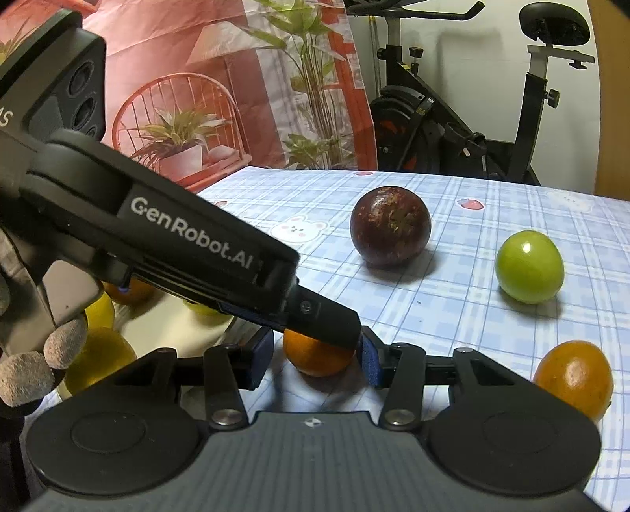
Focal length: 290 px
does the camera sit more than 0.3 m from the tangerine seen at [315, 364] no
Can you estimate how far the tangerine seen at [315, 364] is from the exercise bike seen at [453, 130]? 0.77 m
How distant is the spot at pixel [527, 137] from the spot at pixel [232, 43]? 0.93 m
